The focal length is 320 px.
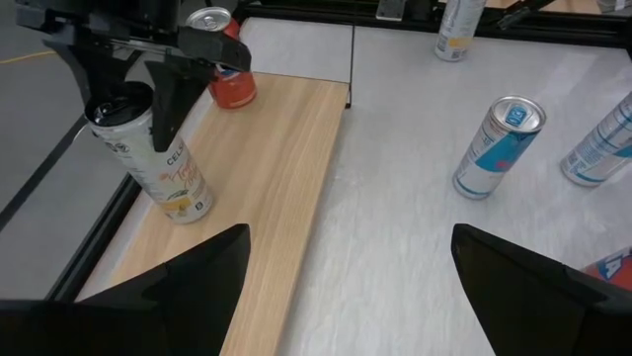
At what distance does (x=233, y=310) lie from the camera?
94mm

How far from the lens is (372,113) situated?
51.0cm

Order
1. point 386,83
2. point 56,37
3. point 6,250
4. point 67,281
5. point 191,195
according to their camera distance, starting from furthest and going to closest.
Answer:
point 6,250 → point 386,83 → point 67,281 → point 191,195 → point 56,37

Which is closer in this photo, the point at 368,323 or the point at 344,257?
the point at 368,323

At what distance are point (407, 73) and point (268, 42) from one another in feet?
0.91

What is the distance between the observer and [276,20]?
662 mm

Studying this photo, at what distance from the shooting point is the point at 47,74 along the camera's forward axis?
6.314 ft

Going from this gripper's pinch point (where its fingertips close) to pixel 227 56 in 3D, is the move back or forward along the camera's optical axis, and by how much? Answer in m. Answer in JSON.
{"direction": "forward", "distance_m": 0.117}

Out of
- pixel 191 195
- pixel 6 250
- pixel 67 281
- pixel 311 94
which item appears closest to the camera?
pixel 191 195

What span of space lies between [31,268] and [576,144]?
5.727ft

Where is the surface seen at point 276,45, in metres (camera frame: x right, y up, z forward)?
(-0.081, 0.261, 0.616)

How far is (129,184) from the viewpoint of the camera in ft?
1.43

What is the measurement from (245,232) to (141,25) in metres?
0.20

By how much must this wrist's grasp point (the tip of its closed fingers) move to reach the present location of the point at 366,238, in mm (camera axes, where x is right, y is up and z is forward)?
(49, -52, 287)

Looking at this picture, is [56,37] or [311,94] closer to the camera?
[56,37]

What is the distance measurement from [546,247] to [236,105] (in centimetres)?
43.8

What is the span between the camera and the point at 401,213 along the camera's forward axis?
41.3 cm

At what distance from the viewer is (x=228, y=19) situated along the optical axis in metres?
0.37

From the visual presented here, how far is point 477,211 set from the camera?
0.41 metres

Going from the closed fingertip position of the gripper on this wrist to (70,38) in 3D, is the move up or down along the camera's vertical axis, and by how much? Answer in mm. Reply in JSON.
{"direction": "up", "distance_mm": 115}

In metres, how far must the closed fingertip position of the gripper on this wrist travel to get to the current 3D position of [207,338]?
0.05

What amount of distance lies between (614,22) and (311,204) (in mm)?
651

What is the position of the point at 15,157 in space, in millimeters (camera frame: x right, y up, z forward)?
(-1515, 117, 1580)

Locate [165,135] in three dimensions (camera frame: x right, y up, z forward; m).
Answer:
(-0.123, 0.036, 0.255)

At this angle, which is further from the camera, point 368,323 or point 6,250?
point 6,250

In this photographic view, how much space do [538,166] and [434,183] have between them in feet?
0.49

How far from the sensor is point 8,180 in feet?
4.94
